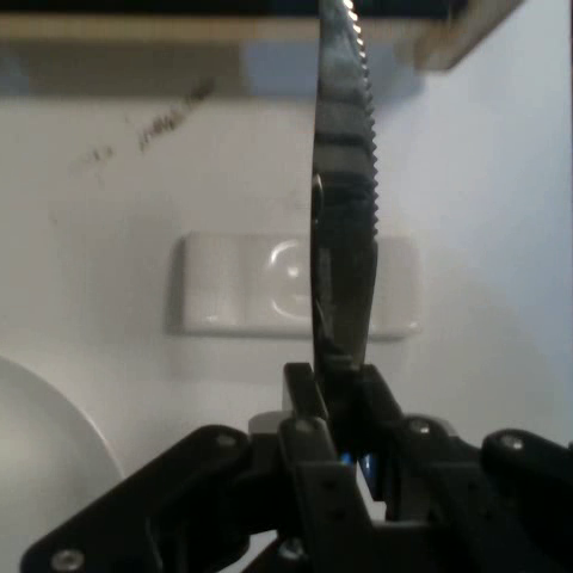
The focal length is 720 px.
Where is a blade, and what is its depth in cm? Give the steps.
Location: (346, 239)
Edge pixels: (312, 188), (375, 188)
Apparent span = 375 - 312 = 63 px
Real span ≈ 1.5 cm
Depth = focal length × real span / apparent span = 720 × 1.5 / 63 = 17.1 cm
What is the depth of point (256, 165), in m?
0.313
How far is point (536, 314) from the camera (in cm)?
31.6
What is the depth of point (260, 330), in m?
0.297
